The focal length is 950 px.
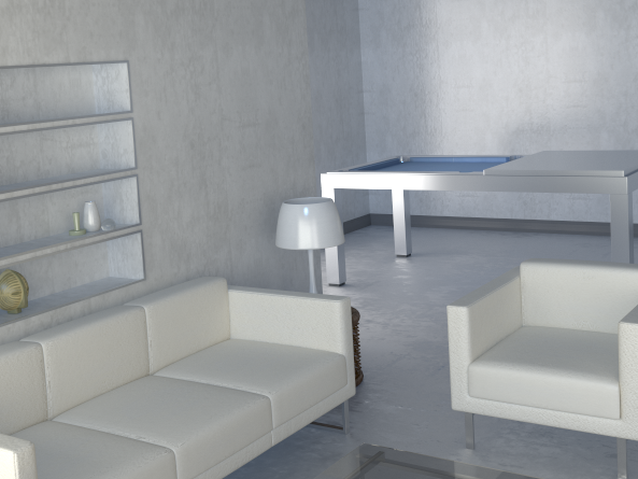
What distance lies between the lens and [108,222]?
4097 mm

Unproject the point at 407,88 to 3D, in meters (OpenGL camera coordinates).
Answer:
(0.83, 1.42, -9.01)

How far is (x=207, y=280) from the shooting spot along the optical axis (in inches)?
171

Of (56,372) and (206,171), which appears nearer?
(56,372)

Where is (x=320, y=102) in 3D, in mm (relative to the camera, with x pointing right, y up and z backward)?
(10, 1234, -8584)

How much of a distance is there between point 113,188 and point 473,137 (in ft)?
16.8

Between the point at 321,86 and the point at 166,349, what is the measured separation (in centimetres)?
494

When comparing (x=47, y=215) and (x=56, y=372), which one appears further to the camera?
(x=47, y=215)

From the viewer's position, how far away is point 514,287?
4352mm

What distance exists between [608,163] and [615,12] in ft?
7.50

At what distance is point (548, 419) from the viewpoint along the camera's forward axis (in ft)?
12.5

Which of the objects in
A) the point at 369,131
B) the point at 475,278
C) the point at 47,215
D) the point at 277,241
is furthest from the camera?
the point at 369,131

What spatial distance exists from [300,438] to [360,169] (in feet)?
10.4

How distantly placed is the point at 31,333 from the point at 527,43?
19.2 feet

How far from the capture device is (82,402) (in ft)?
12.0

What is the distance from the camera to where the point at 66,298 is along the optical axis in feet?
13.0

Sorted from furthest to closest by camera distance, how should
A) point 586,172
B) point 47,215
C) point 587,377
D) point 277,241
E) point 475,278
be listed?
point 475,278, point 586,172, point 277,241, point 47,215, point 587,377

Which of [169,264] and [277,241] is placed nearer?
[169,264]

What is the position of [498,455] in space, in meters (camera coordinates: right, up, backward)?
(0.71, -0.85, -3.95)

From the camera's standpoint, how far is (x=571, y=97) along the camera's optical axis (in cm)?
825

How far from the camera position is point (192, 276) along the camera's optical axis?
4.55 meters

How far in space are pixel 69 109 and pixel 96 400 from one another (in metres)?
1.29

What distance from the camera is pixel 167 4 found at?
4.30 metres
